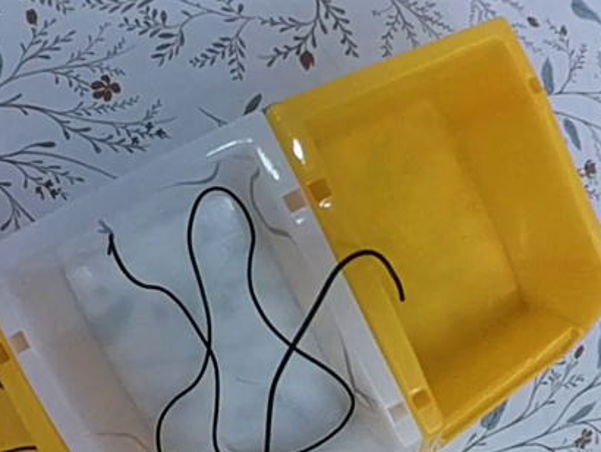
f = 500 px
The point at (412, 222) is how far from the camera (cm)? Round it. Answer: 26
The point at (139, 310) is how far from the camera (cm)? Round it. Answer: 24
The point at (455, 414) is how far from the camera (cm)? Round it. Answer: 22
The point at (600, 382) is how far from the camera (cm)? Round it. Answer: 29
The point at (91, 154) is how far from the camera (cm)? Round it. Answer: 24
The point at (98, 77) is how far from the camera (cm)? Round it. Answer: 24
